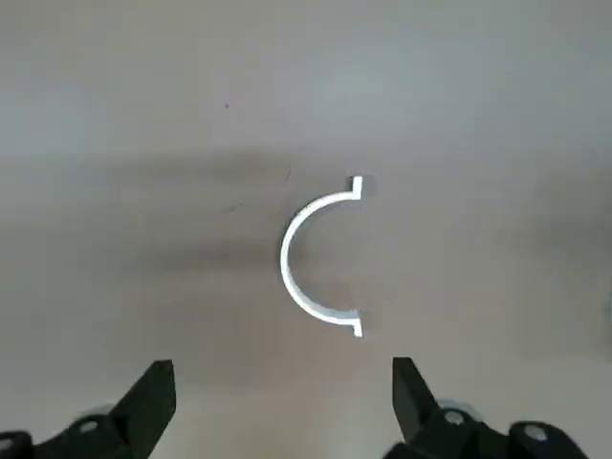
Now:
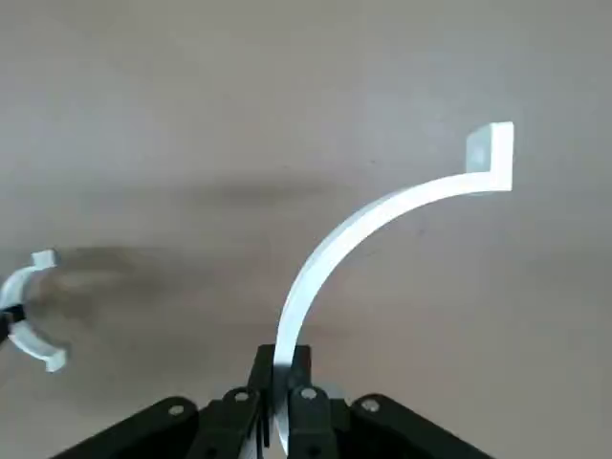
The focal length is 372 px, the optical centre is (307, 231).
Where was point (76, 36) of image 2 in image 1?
out of view
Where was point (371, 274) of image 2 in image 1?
[232, 232]
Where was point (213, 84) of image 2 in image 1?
[33, 22]
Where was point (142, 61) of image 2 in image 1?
out of view
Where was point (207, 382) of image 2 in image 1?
[75, 352]
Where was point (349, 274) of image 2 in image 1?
[209, 233]
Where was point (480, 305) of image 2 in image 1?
[347, 259]
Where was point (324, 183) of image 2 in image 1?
[172, 135]
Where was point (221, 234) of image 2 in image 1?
[68, 194]
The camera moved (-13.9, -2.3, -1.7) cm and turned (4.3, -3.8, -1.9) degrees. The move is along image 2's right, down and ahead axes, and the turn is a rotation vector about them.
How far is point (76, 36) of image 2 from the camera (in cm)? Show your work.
In image 1: out of view, so can't triangulate
Depth by eye: about 43.0 cm
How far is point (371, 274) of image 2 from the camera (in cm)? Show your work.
In image 1: (232, 232)
Lens distortion: small
Corrected for the turn = (232, 232) rotated by (-4.3, 3.8, 1.9) degrees = (257, 258)
Disparity in x = 257 - 371 = -114 px
Pixels from centre = 257 - 307 = -50 px
Depth = (focal length * move right - pixels from centre * move ahead) / disparity = (372 * (-13.9) - (-50) * (-1.7)) / (-114) = (-5170.8 - 85) / (-114) = -5255.8 / (-114) = 46.1 cm
